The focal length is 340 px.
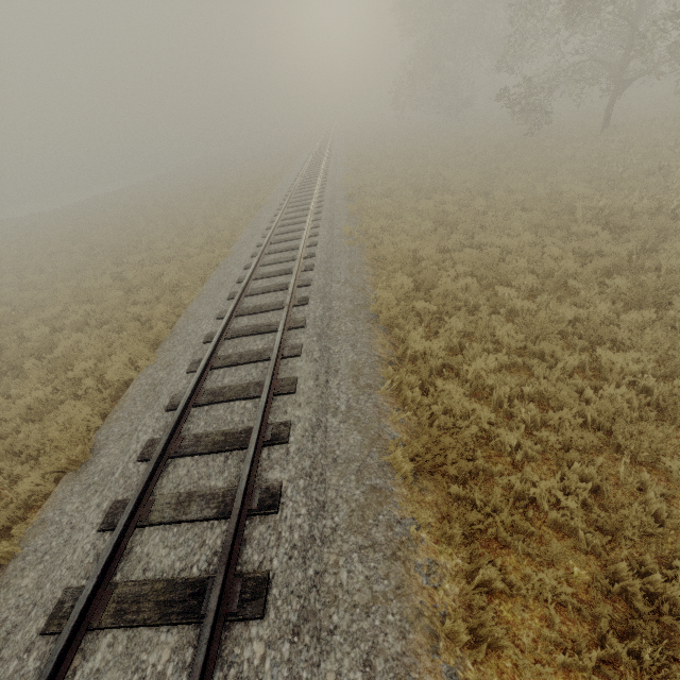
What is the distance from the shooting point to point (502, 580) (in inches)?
153

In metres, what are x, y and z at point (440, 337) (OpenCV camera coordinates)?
(2.16, -0.06, 7.32)

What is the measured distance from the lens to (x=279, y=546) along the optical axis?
4.00 m

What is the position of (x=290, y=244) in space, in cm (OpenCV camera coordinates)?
(-187, -361, 1290)

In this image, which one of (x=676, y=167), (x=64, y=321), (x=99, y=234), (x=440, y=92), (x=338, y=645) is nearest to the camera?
(x=338, y=645)

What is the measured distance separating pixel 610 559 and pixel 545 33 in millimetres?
27812

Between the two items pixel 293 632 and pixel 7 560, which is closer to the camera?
pixel 293 632

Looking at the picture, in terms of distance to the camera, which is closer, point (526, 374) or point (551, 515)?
point (551, 515)

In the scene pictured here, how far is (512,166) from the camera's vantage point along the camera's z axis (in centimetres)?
1750

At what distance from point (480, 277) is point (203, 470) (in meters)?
7.99

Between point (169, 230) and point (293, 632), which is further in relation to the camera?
point (169, 230)

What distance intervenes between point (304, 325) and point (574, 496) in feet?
18.6

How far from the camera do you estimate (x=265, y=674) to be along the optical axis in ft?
10.2

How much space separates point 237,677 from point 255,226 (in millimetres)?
16289

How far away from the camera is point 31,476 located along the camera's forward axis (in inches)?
230

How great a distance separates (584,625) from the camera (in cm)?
350

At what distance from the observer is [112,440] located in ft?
20.4

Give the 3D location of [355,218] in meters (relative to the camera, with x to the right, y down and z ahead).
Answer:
(0.68, -5.33, 14.90)

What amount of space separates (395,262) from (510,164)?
12368 millimetres

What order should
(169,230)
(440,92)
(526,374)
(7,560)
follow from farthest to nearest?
(440,92) → (169,230) → (526,374) → (7,560)

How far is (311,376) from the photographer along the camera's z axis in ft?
21.1
